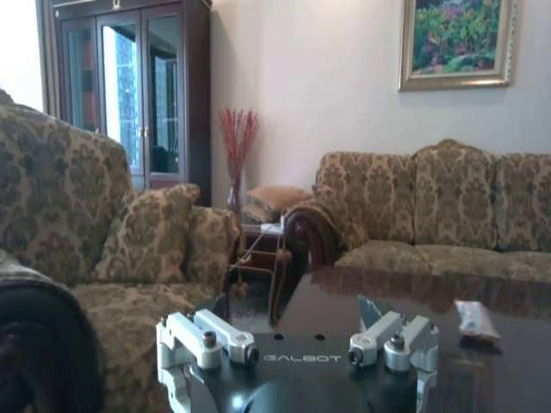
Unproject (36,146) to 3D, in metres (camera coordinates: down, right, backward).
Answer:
(-0.184, -0.970, -1.116)

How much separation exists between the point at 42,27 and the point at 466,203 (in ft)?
13.105

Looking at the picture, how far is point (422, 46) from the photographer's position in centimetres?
228.2

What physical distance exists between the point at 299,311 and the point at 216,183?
7.178ft

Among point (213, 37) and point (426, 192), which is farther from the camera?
point (213, 37)

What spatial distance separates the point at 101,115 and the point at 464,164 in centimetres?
319.3

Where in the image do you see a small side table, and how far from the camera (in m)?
(257, 249), 1.905 m

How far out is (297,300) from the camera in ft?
2.990

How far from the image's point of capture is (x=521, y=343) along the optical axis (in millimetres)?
691

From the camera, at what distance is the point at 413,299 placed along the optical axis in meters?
0.939

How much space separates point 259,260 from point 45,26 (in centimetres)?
287.8

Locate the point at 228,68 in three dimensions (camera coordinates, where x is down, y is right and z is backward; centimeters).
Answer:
(-103.5, -49.3, -275.7)

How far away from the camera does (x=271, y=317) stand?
6.170ft

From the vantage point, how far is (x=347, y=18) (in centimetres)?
243.3

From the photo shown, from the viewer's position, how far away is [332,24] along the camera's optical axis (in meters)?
2.470

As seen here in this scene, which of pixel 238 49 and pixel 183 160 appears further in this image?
pixel 238 49

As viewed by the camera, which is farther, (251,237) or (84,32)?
(84,32)

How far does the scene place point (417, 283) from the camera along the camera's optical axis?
3.571 feet
